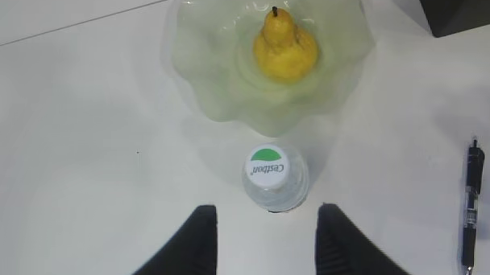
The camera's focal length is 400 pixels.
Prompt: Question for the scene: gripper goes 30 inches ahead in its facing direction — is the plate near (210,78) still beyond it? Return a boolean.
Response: False

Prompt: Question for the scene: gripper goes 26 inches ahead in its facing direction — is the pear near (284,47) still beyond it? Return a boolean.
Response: False

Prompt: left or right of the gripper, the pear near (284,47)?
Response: Right for the pear near (284,47).

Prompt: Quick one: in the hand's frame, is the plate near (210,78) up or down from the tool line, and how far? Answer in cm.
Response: Move 3.6 centimeters down.

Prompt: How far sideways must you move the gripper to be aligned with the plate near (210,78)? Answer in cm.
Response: My estimate is 5.9 centimeters left.

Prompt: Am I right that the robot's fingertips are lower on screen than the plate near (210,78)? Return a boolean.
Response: True.

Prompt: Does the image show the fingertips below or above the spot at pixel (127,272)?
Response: In the image, the fingertips are above the spot at pixel (127,272).

